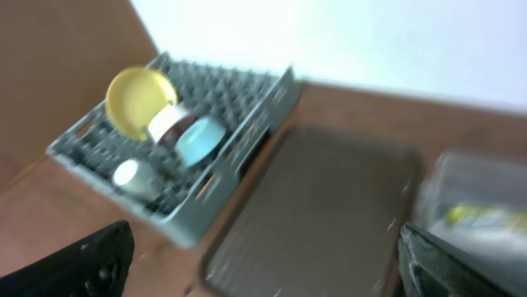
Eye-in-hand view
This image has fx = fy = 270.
Question: The gripper tips — how far from the brown tray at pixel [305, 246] (millimeters)?
Answer: The brown tray is located 394 millimetres from the end effector's fingertips.

